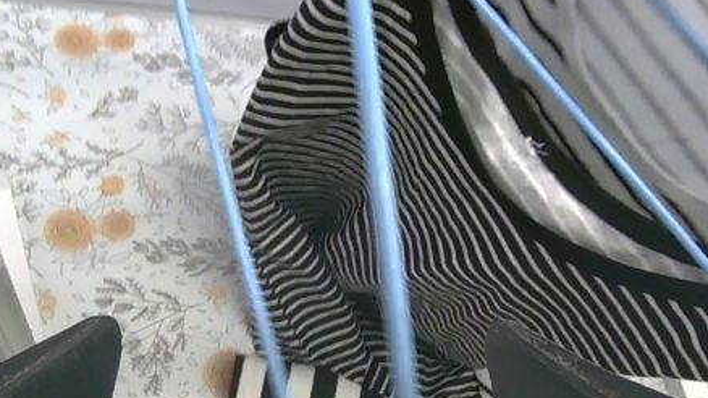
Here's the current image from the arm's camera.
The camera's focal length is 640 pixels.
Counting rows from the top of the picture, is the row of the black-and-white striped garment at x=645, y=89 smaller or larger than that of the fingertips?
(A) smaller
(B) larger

(A) smaller

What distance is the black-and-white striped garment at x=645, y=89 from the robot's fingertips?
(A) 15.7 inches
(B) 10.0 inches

(B) 10.0 inches

